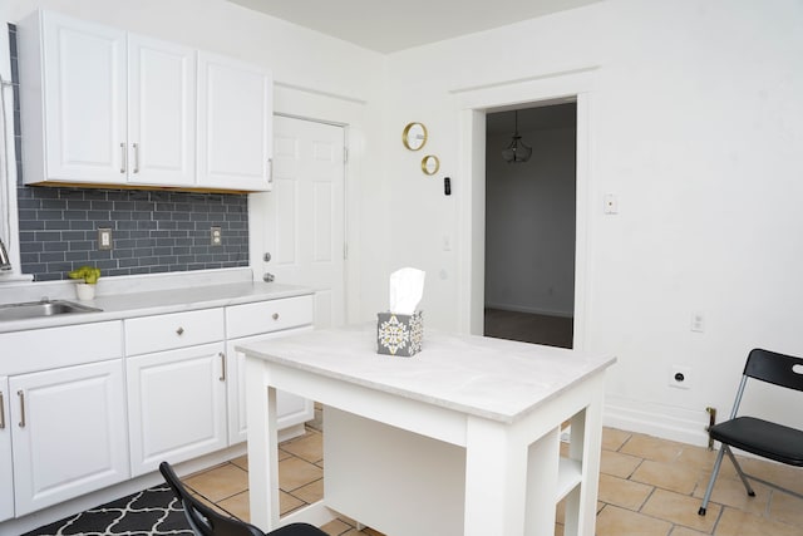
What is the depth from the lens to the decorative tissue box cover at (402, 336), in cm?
199.5
